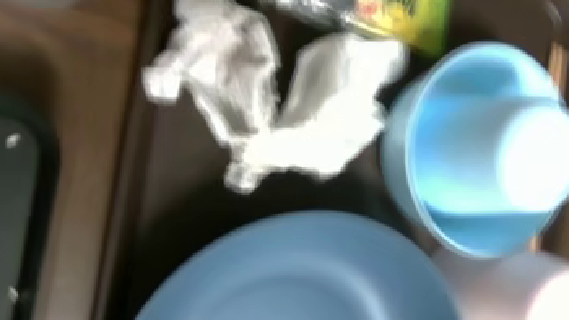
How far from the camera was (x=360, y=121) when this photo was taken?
0.294 meters

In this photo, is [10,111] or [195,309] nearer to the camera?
[10,111]

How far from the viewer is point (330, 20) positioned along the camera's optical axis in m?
0.305

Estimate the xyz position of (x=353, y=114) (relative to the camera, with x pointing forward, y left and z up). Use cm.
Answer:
(28.9, -3.8, 2.4)

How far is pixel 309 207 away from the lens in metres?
0.309

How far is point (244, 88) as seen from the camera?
26.7 cm

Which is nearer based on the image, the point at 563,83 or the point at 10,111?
the point at 10,111

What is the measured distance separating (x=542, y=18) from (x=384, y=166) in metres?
0.171

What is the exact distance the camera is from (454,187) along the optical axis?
0.289m

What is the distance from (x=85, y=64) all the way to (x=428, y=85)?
0.175 meters

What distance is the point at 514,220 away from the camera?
31.5 cm

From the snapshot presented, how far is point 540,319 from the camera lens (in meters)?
0.269

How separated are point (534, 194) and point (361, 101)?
0.331 feet

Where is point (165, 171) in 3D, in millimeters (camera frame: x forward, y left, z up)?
(278, 62, -6)

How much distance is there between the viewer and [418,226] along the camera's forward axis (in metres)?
0.337

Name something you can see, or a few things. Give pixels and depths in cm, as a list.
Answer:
- glossy light-blue bowl [421,181]: 30.8 cm
- smooth white cup [527,312]: 26.9 cm
- matt black tray [0,181]: 24.9 cm

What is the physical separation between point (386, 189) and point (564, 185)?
0.102 meters
